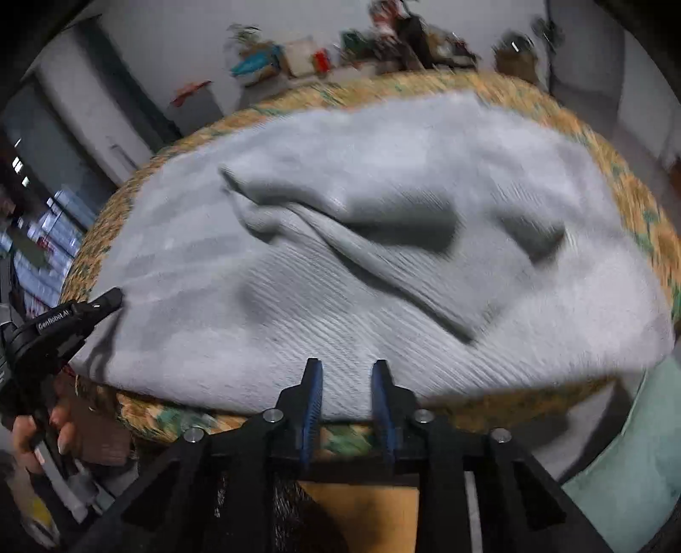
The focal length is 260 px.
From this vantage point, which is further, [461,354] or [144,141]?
[144,141]

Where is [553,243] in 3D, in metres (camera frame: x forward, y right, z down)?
(0.105, 0.114, -0.029)

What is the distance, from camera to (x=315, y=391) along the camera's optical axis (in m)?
0.10

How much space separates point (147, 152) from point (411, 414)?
3199 mm

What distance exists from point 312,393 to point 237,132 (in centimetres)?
39.5

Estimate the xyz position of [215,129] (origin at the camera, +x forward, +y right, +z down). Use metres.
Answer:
(0.397, -0.252, -0.334)

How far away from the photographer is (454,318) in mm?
117

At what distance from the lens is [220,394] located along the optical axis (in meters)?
0.14

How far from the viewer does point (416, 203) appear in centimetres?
12.3

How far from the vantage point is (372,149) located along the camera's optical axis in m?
0.17

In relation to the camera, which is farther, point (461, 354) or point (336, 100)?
point (336, 100)

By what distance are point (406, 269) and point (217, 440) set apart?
0.373 feet

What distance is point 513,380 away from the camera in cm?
9.8

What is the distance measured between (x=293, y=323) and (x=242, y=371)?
4.1 centimetres

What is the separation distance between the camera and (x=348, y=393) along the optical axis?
121 mm

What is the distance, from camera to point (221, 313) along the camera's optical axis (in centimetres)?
16.3

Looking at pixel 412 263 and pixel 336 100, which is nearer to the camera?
pixel 412 263
